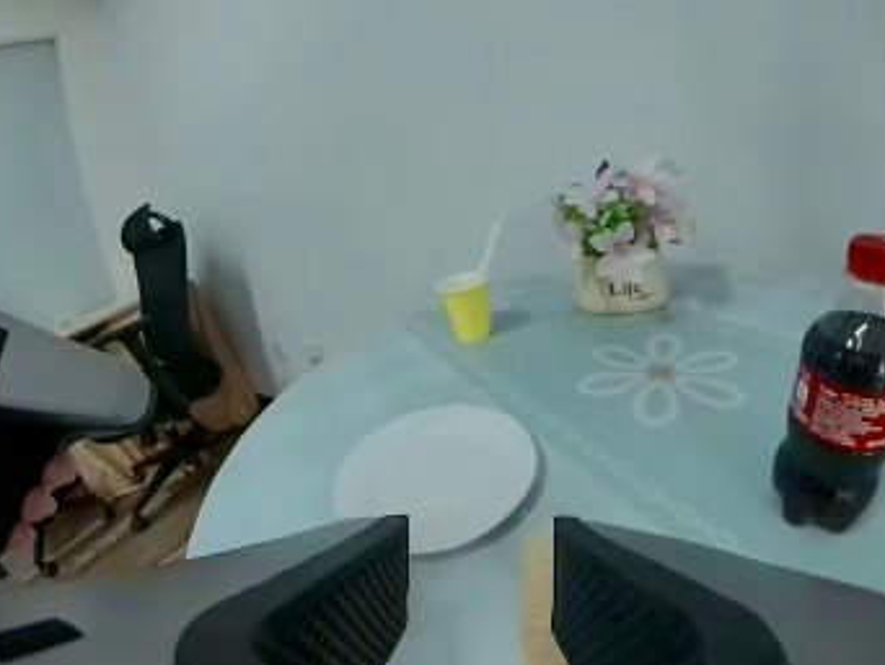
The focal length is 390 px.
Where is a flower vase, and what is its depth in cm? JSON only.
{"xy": [591, 291], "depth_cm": 48.8}
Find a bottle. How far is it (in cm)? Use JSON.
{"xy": [816, 479], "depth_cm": 15.5}
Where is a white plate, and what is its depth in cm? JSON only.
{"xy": [454, 467], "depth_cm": 28.4}
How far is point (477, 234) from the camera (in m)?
0.961
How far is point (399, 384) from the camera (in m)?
0.429
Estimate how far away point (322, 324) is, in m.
1.391
